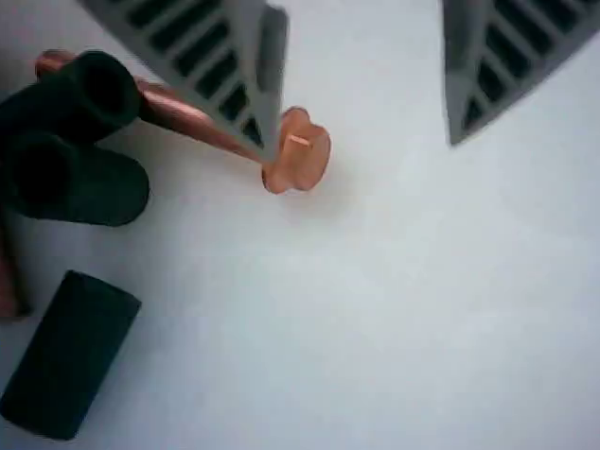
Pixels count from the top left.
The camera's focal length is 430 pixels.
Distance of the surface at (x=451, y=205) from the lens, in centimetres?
Around 23.1 centimetres
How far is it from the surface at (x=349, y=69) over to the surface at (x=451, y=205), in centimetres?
Around 9.0 centimetres
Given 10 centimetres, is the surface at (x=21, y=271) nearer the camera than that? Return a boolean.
False
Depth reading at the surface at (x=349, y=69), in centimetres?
Around 21.5 centimetres
